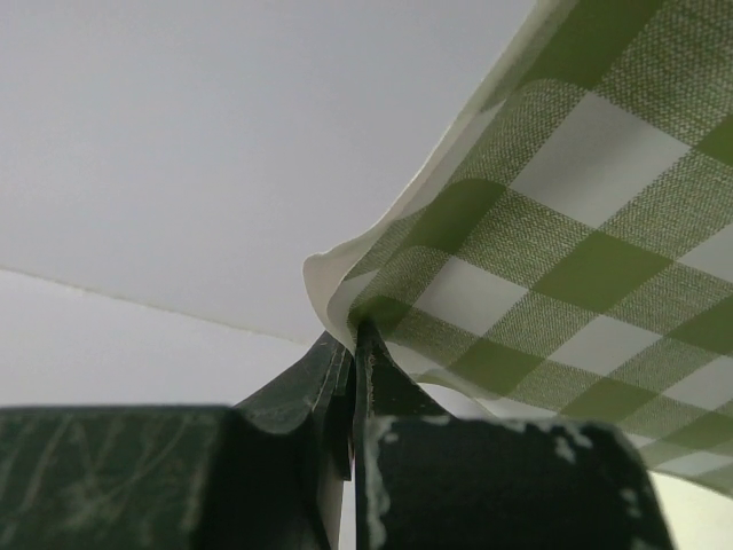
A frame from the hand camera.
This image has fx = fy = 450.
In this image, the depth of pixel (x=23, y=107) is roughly 33 centimetres.
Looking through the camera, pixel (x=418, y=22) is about 30 centimetres away.
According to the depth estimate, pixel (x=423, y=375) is 16 centimetres from the camera.
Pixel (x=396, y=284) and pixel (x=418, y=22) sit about 24 centimetres from each other.
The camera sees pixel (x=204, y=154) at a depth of 36 centimetres.
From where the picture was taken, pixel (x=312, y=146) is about 36 centimetres away.
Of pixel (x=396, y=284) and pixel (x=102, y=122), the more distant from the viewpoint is pixel (x=102, y=122).
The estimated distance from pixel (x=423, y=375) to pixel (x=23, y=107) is 36 centimetres.
